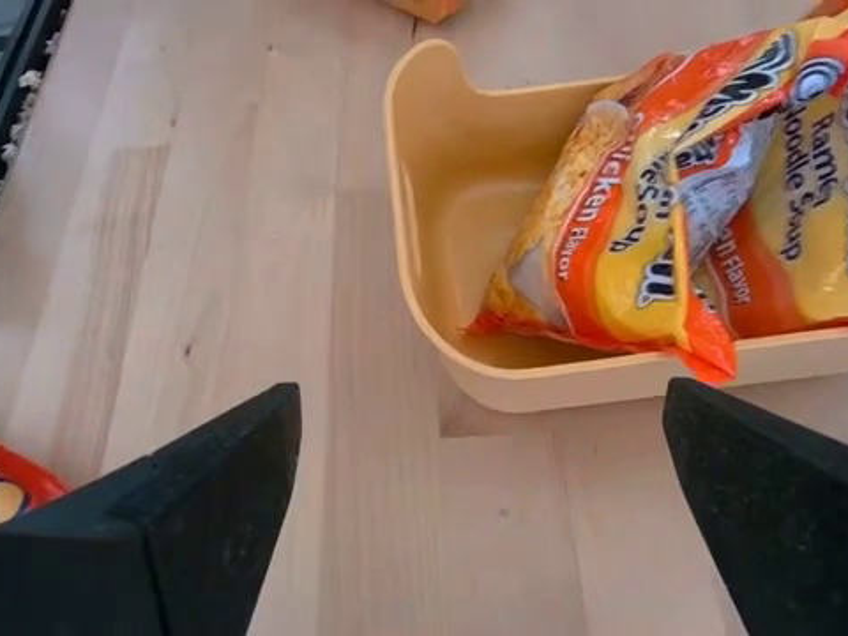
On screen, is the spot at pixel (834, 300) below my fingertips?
No.

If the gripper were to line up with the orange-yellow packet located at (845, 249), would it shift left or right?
Pretty sure it's right.

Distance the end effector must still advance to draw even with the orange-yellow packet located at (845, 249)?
Approx. 0.062 meters.

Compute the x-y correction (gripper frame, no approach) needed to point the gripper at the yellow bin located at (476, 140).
Shift 0.011 meters right and 0.039 meters up.

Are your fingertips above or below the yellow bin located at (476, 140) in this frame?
In the frame, the fingertips are below the yellow bin located at (476, 140).

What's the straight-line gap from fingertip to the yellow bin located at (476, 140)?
Estimated at 0.181 meters.

